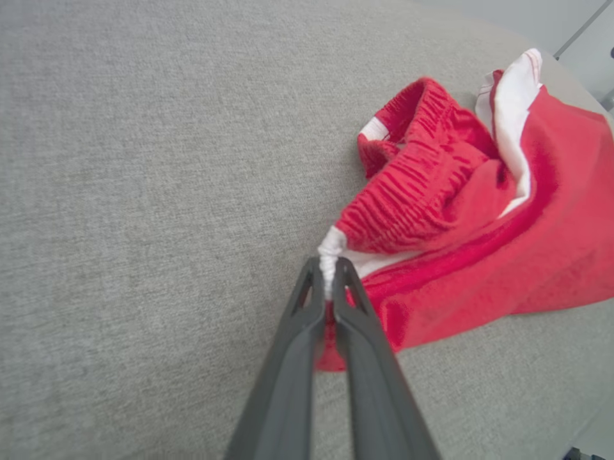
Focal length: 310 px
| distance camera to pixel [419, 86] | 177 mm. |
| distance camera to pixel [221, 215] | 146 mm. |
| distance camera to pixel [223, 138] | 167 mm. |
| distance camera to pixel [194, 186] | 149 mm. |
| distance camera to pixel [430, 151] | 136 mm. |
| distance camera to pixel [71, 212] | 128 mm. |
